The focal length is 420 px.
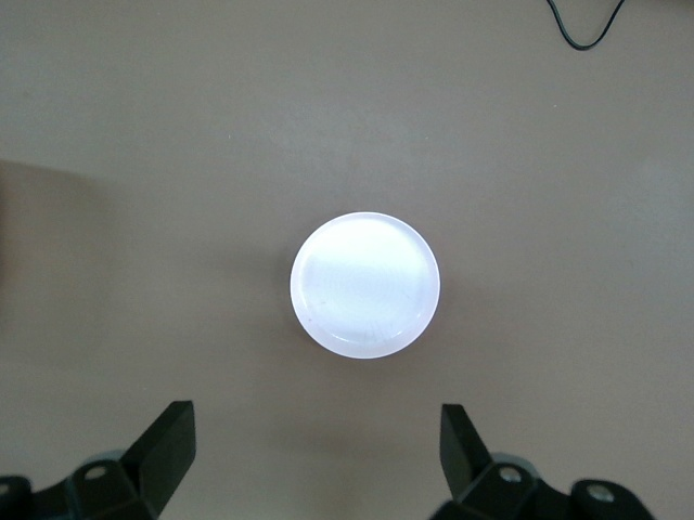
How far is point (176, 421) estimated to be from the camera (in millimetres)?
133

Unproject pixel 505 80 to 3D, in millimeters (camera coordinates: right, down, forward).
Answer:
(187, -217, 499)

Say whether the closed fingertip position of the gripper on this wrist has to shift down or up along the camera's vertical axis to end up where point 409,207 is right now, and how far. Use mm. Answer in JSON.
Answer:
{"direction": "up", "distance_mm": 127}

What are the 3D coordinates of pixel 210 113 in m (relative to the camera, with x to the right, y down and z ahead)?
(-0.167, -0.179, 0.503)

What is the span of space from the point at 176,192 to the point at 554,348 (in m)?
0.521

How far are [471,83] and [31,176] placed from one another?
1.794 feet

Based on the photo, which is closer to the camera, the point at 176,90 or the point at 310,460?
the point at 176,90

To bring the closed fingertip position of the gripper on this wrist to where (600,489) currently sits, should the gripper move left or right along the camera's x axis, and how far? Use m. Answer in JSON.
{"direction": "right", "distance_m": 0.069}

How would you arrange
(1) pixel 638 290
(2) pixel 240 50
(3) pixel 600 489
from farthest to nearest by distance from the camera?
(1) pixel 638 290 > (2) pixel 240 50 > (3) pixel 600 489

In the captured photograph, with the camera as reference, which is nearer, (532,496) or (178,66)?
(532,496)

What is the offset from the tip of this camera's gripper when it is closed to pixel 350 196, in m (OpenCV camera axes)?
(0.012, -0.140, 0.354)

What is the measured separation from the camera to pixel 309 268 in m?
0.519

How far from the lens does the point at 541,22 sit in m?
0.490

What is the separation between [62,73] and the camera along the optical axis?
496 mm

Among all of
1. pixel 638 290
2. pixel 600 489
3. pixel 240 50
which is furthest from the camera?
pixel 638 290

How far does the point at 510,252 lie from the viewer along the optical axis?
1.728ft

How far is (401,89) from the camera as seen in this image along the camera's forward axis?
1.641 ft

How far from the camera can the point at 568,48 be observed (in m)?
0.494

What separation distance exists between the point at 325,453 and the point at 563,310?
0.363 meters

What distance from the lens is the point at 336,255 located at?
0.518 metres

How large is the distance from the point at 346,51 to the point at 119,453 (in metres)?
0.593

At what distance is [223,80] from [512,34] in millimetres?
347

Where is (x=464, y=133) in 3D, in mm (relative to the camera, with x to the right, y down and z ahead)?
(139, -155, 507)

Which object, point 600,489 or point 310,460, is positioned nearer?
point 600,489

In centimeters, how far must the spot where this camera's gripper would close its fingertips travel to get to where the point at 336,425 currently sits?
42.1

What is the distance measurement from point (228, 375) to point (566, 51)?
22.78 inches

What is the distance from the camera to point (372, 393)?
1.803 feet
